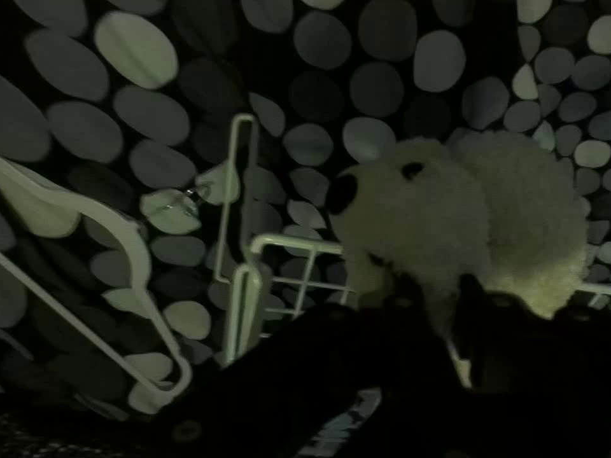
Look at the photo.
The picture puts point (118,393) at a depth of 0.62 m.
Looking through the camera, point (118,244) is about 0.48 m away.
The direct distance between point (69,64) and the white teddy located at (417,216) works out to 0.33 m.
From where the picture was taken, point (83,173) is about 0.43 m away.
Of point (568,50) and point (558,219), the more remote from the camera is point (568,50).
